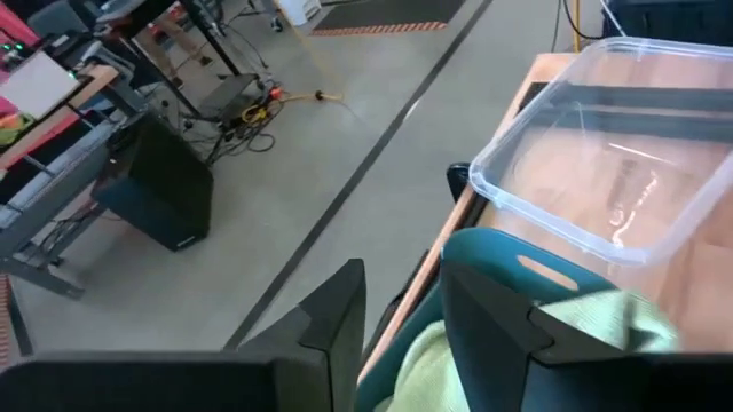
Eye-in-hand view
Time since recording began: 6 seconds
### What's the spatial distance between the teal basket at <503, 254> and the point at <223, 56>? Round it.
Approximately 3.2 metres.

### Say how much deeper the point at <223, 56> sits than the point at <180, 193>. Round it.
Estimated 0.9 metres.

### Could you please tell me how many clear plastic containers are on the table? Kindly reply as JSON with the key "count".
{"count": 1}

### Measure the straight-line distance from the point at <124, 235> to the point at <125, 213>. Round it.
Just about 0.8 metres.

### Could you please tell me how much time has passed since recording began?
6 seconds have passed since recording began.

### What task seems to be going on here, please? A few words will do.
Handling cloth in a basket

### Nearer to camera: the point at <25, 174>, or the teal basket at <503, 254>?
The teal basket at <503, 254>, I think.

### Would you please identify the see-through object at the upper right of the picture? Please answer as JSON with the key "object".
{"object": "clear plastic container"}

